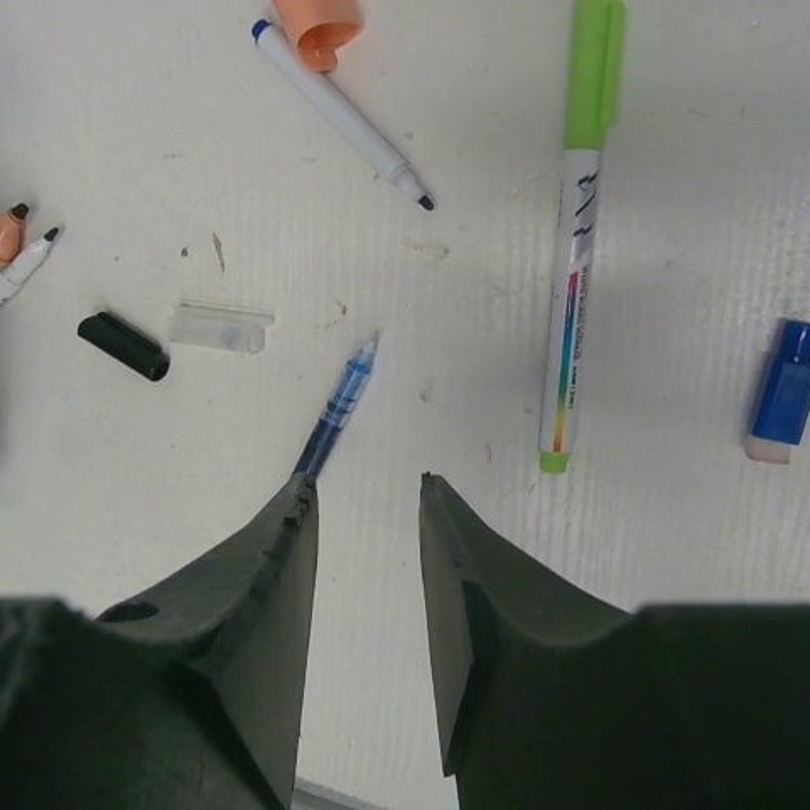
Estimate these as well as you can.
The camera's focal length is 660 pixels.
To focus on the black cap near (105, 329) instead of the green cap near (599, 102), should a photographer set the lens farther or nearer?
farther
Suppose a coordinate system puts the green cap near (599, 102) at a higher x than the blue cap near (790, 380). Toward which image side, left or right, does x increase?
left
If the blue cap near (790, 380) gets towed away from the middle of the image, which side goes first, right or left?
right
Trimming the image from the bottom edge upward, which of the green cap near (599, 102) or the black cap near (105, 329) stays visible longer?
the green cap
